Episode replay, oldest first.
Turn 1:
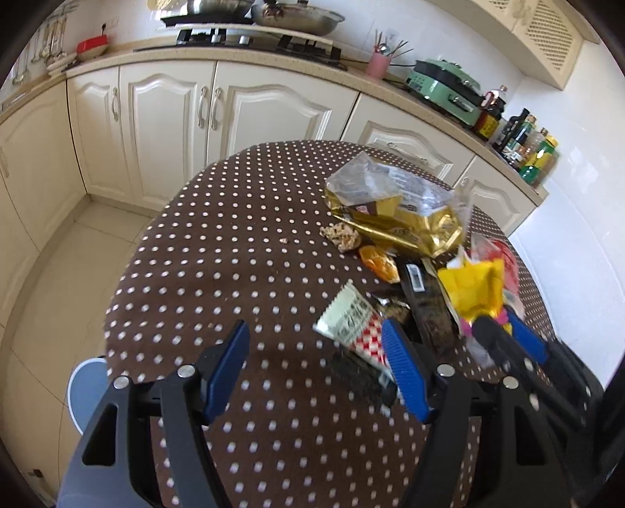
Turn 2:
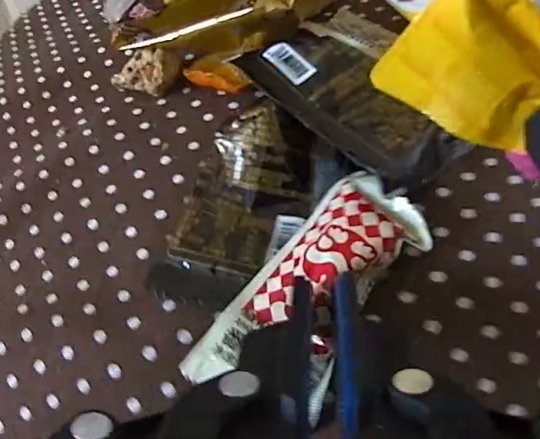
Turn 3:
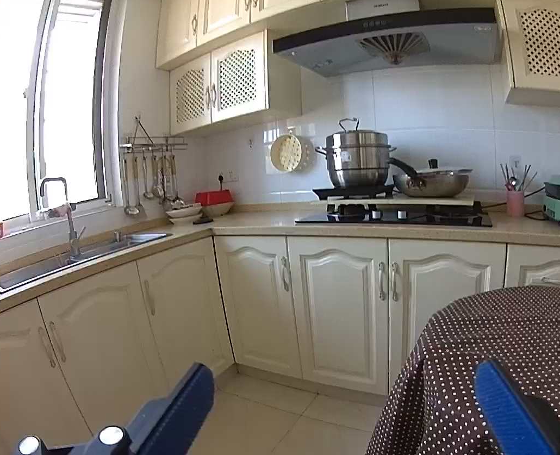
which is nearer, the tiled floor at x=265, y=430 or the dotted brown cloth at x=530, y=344 the dotted brown cloth
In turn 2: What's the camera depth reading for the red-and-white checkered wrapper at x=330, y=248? 0.129 metres
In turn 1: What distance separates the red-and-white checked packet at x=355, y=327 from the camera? 0.136 metres
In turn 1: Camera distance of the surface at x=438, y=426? 0.048 metres
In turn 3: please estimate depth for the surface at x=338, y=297 1.219 metres
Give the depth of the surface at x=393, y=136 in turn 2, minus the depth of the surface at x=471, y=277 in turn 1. 0.029 metres
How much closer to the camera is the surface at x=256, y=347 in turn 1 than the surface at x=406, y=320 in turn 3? 0.957 metres
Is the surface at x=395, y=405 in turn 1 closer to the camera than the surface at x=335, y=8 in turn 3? yes
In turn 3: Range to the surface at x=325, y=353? 1.297 metres
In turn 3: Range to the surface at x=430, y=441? 0.332 metres
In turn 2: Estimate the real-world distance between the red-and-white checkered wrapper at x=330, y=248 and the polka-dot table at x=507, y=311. 0.055 metres
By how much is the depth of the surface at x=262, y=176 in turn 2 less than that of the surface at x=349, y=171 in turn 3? 1.198 metres
